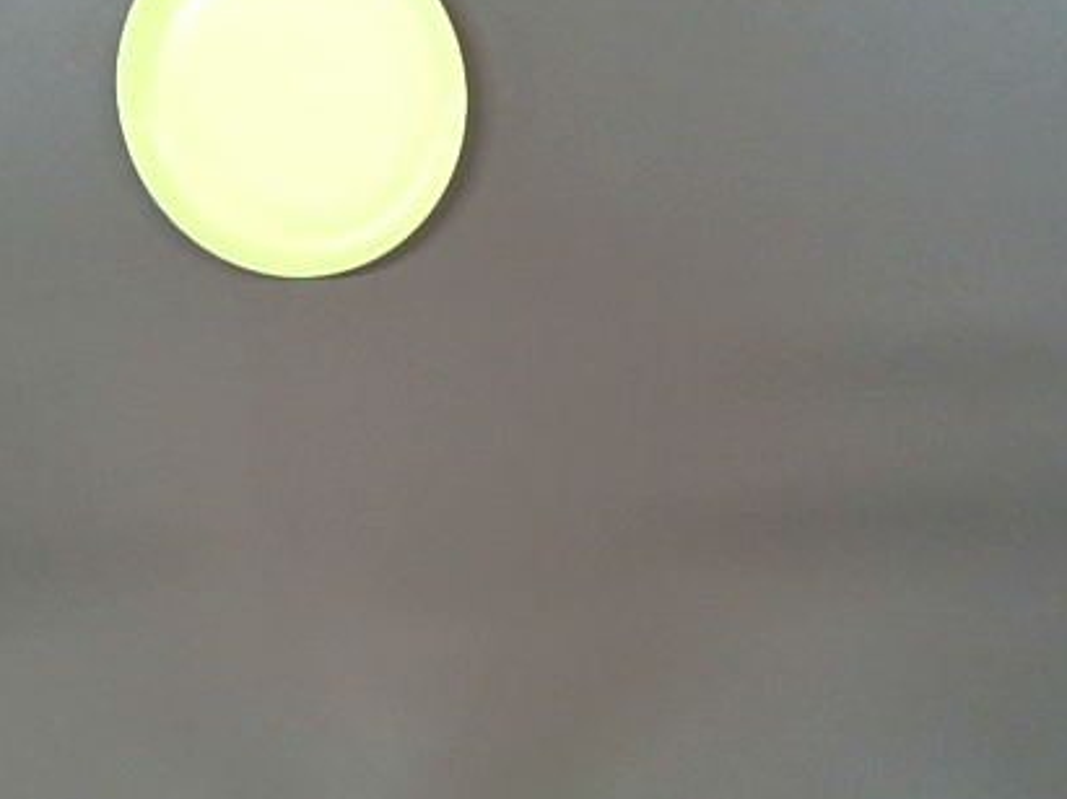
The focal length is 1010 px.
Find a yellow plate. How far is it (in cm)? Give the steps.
Pixel: (289, 84)
Edges: (118, 92), (466, 92)
Size in the image = 466 - 118 = 348 px
Actual size: about 18.4 cm
Depth = focal length * actual size / size in the image = 1010 * 18.4 / 348 = 53.4 cm
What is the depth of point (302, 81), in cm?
53.4
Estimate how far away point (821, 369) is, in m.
0.58
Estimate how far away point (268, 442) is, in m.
0.61
